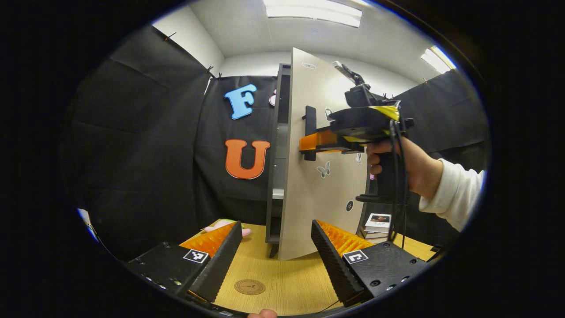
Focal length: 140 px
- Of the point at [255, 119] and the point at [373, 73], which is a longer way from the camera?
A. the point at [255, 119]
B. the point at [373, 73]
- B
- distance the point at [273, 145] and the point at [276, 80]
A. 75.0 in
B. 38.2 in
C. 289.8 in
D. 147.5 in
- B
- Please tell me the depth of the point at [273, 145] as seen from the camera.
A. 193.5 in
B. 88.2 in
C. 18.3 in
D. 40.2 in
- C
- How far is the point at [255, 119] to the point at [237, 111]?
A. 64.0 in
B. 30.3 in
C. 14.3 in
D. 6.8 in
- D
- Any idea how far the point at [373, 73] is from the point at [220, 137]?
A. 172.0 in
B. 79.3 in
- B
- Find the distance between the point at [220, 137] and the camera.
A. 14.7 in
B. 23.4 in
C. 37.1 in
- C
- If I'm looking through this camera, how far away is the point at [237, 111]?
A. 13.1 in
B. 39.4 in
C. 22.7 in
D. 68.2 in
- B
- Between the point at [276, 80] and the point at [170, 137], what's closest to the camera?
A. the point at [276, 80]
B. the point at [170, 137]
- B
